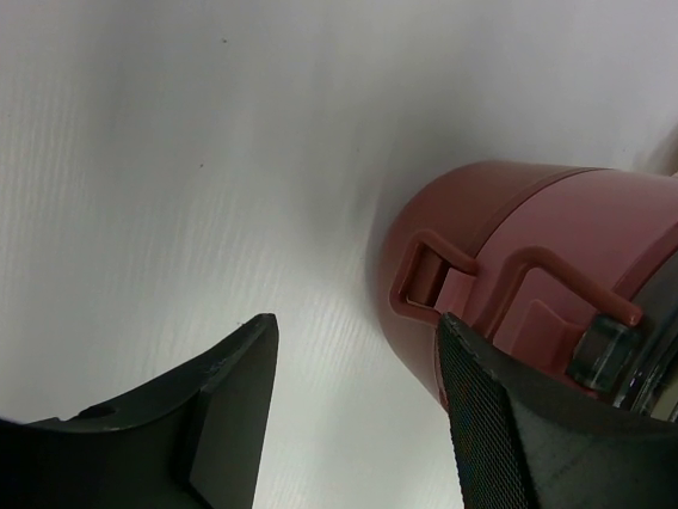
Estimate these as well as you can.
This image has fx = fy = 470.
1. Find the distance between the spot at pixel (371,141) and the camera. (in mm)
262
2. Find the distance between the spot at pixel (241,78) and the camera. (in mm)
233
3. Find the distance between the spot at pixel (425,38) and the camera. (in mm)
256
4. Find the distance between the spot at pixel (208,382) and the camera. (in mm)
90
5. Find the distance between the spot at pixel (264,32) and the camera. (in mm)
231
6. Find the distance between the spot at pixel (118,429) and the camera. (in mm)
58
